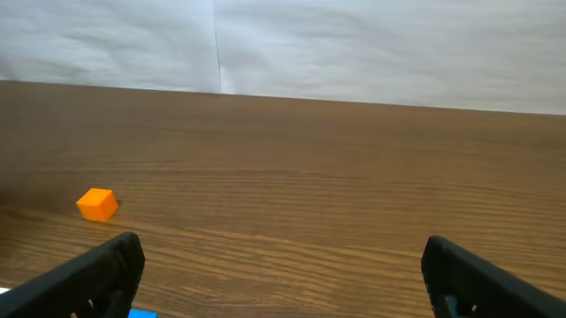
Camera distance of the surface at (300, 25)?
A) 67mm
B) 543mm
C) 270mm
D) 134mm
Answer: B
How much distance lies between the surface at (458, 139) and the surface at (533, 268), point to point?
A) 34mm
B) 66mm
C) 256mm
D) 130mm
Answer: C
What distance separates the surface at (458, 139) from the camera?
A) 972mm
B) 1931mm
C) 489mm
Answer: C
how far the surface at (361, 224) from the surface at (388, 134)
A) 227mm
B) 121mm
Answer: A
